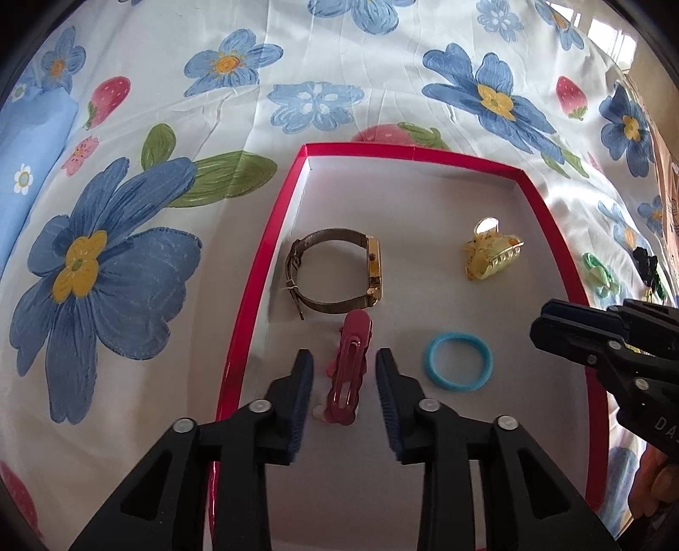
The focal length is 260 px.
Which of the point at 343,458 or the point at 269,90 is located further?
the point at 269,90

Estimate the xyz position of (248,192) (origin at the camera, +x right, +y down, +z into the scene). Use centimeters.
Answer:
(-8.1, -8.3, 20.0)

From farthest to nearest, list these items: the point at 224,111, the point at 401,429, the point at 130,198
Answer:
1. the point at 224,111
2. the point at 130,198
3. the point at 401,429

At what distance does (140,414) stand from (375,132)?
0.316 metres

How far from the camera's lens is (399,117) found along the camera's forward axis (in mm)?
246

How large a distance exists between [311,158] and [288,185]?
5.6cm

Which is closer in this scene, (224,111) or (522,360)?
(522,360)

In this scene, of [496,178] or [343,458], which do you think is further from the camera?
[496,178]

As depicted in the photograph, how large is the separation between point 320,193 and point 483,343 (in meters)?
0.161

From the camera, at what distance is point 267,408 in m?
0.078

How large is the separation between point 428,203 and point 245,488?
0.210m

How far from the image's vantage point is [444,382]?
0.411ft

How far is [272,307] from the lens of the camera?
0.487 feet

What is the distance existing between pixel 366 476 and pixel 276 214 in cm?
16.0

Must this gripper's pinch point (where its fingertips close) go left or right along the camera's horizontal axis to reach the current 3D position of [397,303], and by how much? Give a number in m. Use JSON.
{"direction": "right", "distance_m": 0.032}

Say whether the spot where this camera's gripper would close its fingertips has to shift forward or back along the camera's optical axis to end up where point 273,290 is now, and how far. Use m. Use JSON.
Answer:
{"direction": "forward", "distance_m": 0.021}

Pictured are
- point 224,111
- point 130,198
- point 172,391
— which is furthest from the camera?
point 224,111

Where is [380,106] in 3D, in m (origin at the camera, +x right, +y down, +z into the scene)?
(0.042, -0.219, 0.253)

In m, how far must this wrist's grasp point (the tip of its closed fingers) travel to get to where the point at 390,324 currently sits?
0.035

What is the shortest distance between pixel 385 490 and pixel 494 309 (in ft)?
0.413

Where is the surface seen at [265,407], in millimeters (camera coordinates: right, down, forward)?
(-26, 39, 78)

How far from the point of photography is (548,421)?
4.34 inches

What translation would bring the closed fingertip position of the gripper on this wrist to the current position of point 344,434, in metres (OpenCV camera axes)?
(0.000, 0.036, -0.015)

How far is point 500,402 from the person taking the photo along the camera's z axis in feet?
0.397

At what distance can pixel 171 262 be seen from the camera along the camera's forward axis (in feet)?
0.517

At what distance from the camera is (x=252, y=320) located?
13.1 centimetres

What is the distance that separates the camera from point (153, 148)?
0.680 feet
